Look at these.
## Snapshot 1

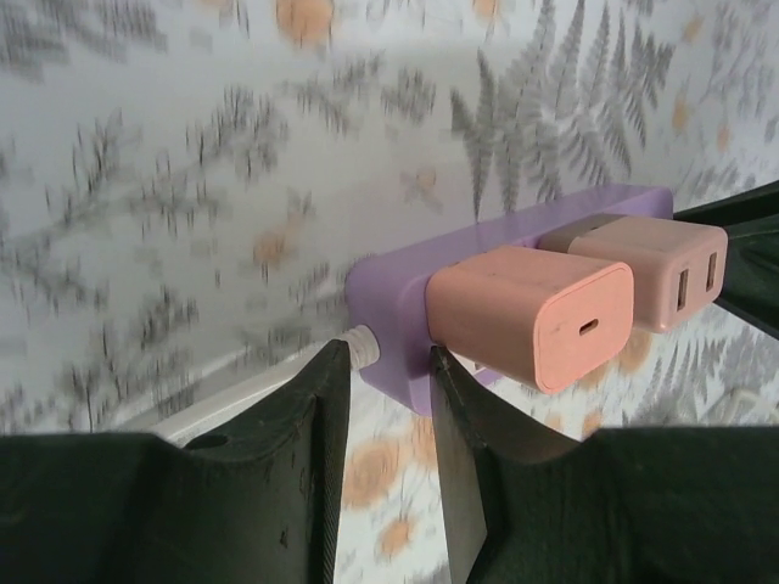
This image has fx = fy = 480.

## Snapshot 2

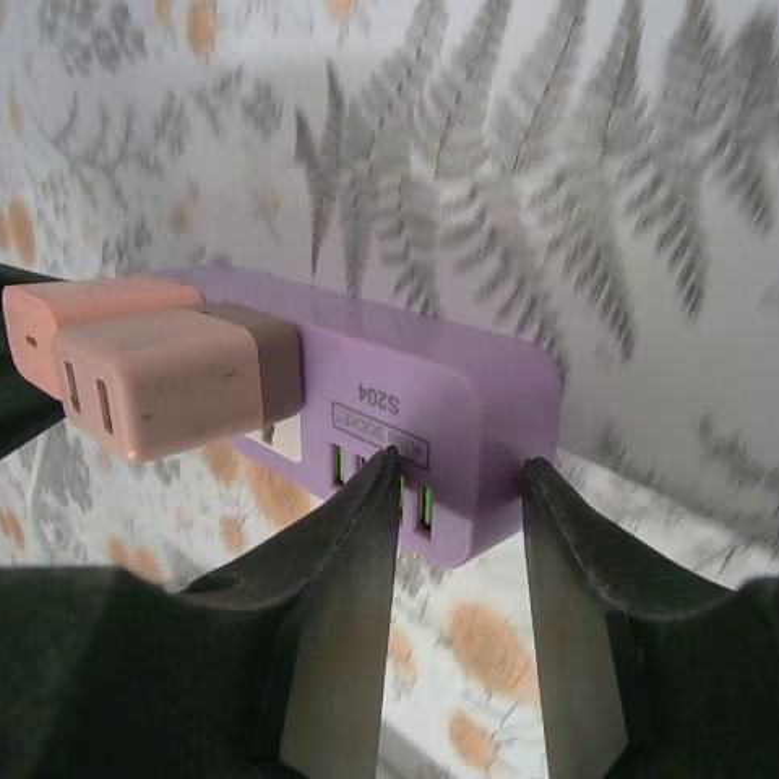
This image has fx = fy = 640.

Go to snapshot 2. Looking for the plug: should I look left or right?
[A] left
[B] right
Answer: [A] left
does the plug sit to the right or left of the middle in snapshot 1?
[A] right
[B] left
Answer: [A] right
